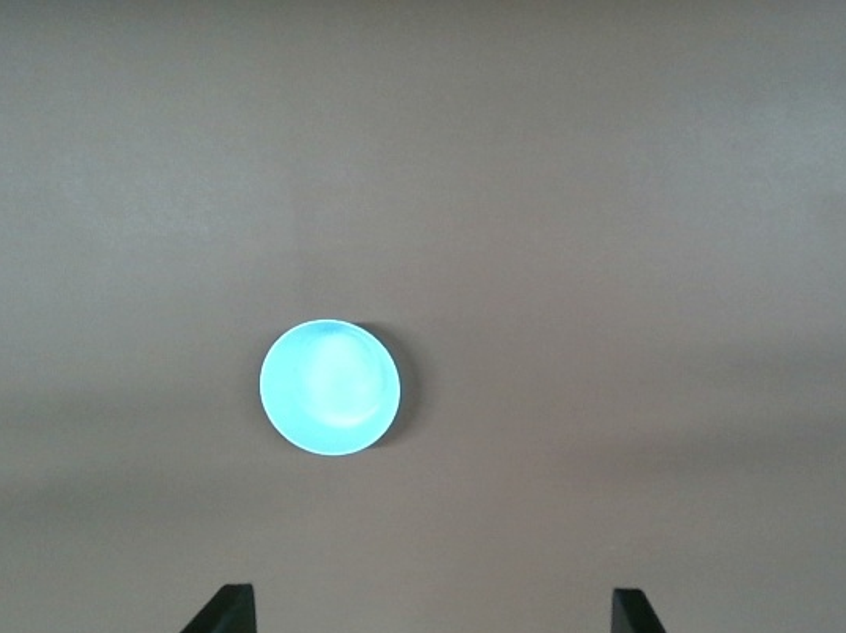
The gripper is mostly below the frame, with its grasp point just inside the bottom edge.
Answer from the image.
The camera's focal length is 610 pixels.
lateral delta fingertips to the blue bowl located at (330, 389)
=> Roughly 123 mm left.
How far does the hand have to reach forward to get level with the blue bowl?
=> 403 mm more.
Along the tool's up/down axis, how far is the blue bowl from the gripper's pointing line?
=> That's 5 mm up, gripper frame.
